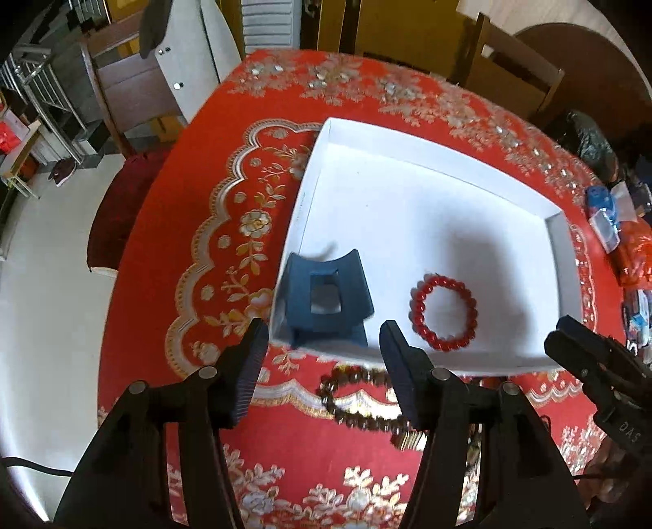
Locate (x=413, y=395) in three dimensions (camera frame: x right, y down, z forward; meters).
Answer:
(0.029, 0.042, 0.070)

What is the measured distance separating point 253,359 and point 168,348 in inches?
4.90

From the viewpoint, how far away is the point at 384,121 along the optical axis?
0.27 meters

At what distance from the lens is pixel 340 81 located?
29.3 cm

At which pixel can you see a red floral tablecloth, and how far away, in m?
[170,228], 0.199 m

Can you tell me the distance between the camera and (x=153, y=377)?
157 mm

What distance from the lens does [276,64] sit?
0.994 feet

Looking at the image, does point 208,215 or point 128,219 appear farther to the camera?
point 128,219

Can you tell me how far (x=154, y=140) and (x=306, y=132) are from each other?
1.51m

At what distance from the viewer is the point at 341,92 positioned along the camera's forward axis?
283 millimetres

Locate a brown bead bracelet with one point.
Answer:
(359, 401)

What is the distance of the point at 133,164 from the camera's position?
597 millimetres

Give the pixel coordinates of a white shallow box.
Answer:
[566, 261]

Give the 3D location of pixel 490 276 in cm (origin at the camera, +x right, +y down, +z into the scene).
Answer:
(16.5, 1.0, 20.8)

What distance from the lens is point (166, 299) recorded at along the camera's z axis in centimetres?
17.9

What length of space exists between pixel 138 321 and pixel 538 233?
45.7 cm

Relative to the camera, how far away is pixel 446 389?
2.59 inches

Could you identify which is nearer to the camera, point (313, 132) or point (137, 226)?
point (137, 226)

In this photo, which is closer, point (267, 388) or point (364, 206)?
point (267, 388)

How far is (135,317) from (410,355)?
0.21m
